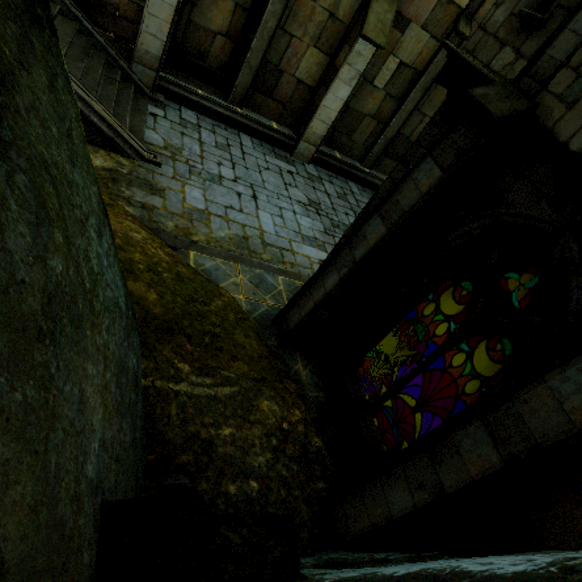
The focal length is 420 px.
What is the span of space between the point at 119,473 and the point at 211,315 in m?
4.16

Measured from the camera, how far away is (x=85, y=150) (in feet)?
9.57

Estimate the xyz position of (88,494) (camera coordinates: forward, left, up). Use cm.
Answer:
(216, 109, -110)

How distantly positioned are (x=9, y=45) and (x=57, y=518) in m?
2.08

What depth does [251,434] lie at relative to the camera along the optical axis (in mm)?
5852

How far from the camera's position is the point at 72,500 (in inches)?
75.0

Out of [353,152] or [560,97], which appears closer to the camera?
[560,97]

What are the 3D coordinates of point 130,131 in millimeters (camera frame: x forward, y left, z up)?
(11336, 4293, 4198)

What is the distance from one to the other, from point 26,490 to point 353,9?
1619 cm

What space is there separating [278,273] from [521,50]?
6138 millimetres

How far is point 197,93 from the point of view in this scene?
14191 mm

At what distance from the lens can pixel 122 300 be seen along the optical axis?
148 inches

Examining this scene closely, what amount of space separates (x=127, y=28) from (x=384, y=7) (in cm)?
776

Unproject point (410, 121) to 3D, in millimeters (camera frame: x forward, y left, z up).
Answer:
(17222, -4724, 6652)

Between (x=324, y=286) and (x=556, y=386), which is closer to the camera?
(x=556, y=386)

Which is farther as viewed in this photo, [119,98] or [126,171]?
[119,98]

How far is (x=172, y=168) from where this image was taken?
11.2 m

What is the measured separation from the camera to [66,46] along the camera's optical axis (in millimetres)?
10358

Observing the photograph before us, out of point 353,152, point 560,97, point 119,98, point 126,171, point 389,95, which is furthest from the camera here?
point 353,152

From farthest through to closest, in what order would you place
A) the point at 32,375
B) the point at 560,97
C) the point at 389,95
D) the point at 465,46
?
the point at 389,95 → the point at 465,46 → the point at 560,97 → the point at 32,375

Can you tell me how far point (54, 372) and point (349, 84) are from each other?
15067 millimetres

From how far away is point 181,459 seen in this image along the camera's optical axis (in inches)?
200

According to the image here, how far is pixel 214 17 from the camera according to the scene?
13473mm
